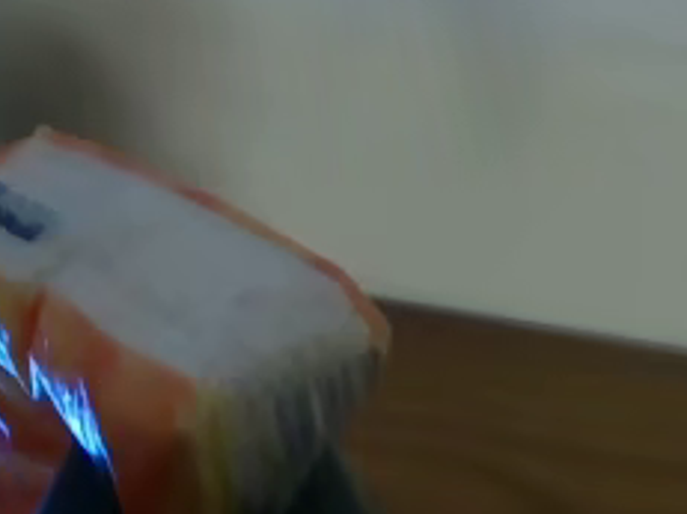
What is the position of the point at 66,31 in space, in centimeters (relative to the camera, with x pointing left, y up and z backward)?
(5.9, 4.8, -19.9)

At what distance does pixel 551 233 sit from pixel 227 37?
0.457 feet

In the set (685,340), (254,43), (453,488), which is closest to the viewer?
(254,43)

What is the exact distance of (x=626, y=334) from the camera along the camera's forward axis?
0.38 m

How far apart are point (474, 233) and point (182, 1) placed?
13.8cm

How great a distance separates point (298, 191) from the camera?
0.27 meters

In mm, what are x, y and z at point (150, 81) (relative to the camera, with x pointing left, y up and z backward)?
(45, 41, -218)

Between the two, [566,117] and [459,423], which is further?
[459,423]

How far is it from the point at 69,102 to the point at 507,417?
19.7 centimetres

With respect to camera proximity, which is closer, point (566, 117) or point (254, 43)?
point (254, 43)

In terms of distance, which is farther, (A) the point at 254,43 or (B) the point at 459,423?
(B) the point at 459,423

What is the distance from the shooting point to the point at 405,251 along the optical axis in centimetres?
31.1

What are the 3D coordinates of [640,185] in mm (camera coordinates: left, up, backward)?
(-83, 21, -289)

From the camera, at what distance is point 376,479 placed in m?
0.31

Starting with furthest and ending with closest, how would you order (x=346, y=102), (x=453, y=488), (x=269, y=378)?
1. (x=453, y=488)
2. (x=346, y=102)
3. (x=269, y=378)

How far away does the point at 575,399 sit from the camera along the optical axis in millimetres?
369

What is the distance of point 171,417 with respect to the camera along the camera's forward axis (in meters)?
0.07

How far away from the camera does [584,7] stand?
21.3cm

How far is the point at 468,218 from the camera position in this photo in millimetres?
294

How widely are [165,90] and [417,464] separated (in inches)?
6.23

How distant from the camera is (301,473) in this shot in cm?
7.9

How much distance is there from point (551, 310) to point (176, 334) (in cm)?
29.4
